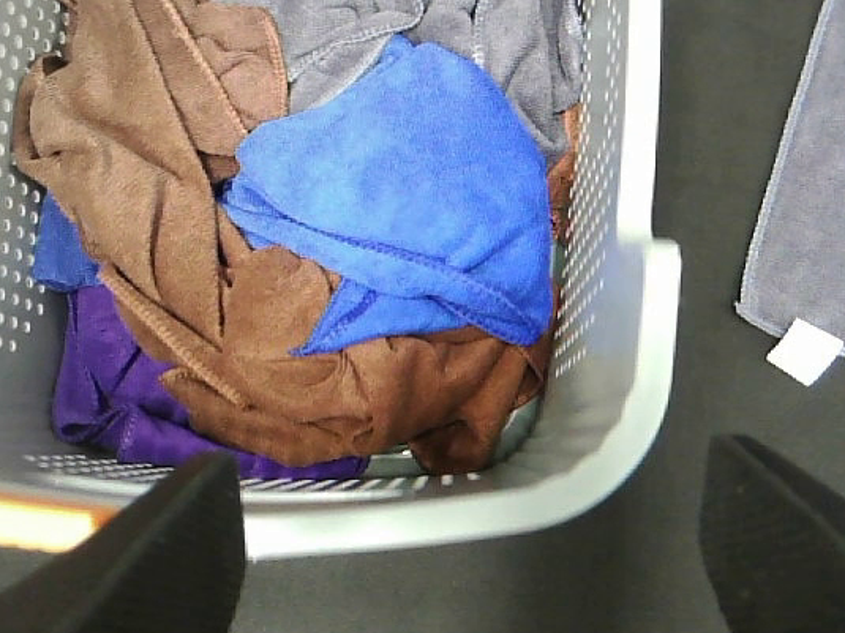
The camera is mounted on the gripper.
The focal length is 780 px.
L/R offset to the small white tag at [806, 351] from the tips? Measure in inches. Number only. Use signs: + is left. -7.0
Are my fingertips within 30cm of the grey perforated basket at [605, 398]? yep
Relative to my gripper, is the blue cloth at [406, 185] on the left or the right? left
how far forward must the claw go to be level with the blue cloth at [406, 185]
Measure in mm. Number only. 246
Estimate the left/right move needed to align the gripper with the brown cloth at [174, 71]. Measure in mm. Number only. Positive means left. +128
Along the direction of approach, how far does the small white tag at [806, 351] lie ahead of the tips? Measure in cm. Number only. 26.1
